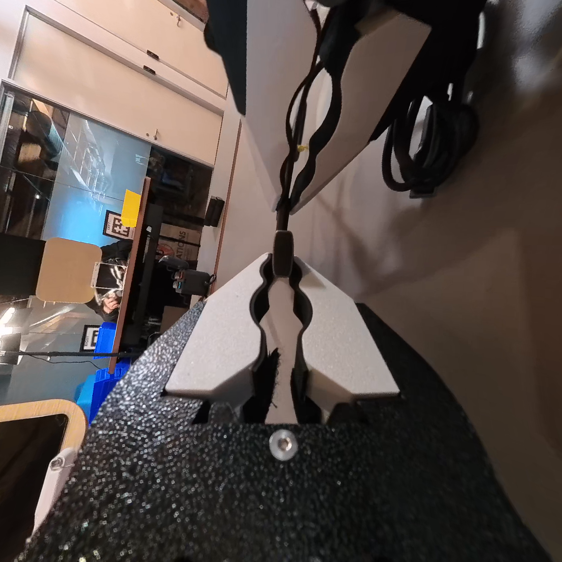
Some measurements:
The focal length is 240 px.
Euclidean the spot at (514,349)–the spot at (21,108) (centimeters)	465
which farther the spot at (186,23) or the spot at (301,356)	spot at (186,23)
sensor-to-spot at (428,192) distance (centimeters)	12
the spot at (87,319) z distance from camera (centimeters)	319
